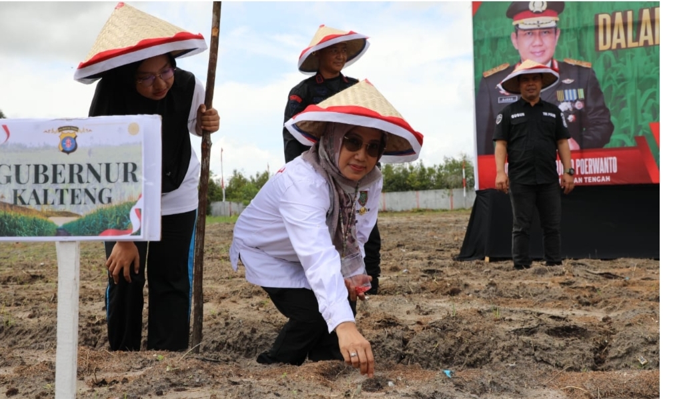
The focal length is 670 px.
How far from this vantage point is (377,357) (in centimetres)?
316

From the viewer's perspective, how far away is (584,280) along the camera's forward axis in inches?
212

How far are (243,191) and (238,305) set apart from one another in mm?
37247

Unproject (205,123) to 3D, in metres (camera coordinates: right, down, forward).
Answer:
(-0.60, -0.35, 3.08)

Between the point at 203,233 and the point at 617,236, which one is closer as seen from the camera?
the point at 203,233

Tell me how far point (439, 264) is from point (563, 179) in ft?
4.72

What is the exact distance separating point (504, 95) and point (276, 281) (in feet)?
15.9

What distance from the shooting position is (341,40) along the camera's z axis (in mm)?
4051

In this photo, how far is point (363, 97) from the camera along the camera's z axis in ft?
8.51

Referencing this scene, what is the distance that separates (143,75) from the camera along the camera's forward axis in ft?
8.79

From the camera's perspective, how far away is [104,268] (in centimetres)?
653

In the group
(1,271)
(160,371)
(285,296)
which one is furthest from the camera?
(1,271)

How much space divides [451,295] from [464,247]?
2.78 meters

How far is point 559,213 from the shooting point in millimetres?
5898

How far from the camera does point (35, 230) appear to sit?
77.5 inches

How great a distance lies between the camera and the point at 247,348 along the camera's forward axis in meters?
3.33

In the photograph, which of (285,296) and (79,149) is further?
(285,296)

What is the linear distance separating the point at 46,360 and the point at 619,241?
20.5 ft

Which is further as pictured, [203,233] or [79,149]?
[203,233]

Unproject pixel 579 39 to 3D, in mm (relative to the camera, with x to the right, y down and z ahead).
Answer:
(2571, -1699, 7172)

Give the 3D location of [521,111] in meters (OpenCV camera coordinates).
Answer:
(1.62, -0.77, 5.93)

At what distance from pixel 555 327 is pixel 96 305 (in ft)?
9.22

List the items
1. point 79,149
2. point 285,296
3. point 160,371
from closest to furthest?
point 79,149 < point 160,371 < point 285,296
